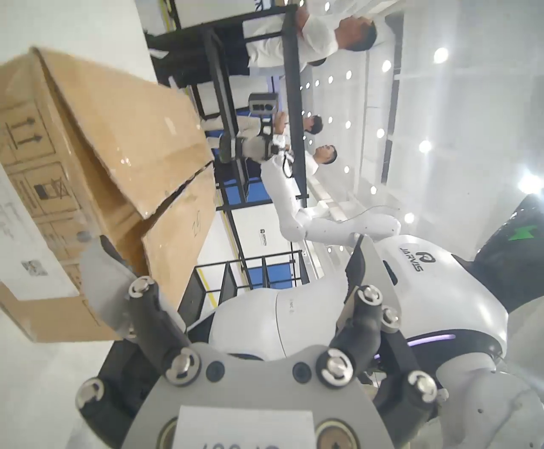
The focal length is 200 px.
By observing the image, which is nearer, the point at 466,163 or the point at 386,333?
the point at 386,333

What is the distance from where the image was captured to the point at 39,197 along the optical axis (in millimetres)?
125

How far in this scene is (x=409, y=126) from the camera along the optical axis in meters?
4.60

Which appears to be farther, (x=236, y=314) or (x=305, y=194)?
(x=305, y=194)

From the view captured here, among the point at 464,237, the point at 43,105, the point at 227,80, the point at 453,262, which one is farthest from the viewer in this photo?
the point at 464,237

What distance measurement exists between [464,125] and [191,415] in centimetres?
583.8

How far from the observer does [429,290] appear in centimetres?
34.4

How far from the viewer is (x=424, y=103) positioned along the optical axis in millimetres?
4123

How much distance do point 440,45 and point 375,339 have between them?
597.7 centimetres

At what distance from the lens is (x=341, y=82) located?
17.791ft

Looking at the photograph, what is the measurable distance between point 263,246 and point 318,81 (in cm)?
488.4

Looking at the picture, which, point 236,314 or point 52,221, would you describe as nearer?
point 52,221

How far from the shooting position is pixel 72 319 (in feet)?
0.57

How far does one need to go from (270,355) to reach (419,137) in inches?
231.47

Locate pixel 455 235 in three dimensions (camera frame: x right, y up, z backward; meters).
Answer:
(4.326, -0.159, -4.266)

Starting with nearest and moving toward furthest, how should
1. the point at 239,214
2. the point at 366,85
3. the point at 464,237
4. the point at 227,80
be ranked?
the point at 227,80
the point at 239,214
the point at 464,237
the point at 366,85

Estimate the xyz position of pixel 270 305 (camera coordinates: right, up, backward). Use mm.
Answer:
(26, -198, -516)

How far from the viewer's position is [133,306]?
2.86 inches

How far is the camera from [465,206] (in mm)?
4056

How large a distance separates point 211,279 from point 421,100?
560.6 cm

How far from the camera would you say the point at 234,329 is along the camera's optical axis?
0.48 metres

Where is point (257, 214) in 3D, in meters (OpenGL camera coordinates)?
(-0.038, 0.231, -3.483)

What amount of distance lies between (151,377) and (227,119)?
3.326 feet
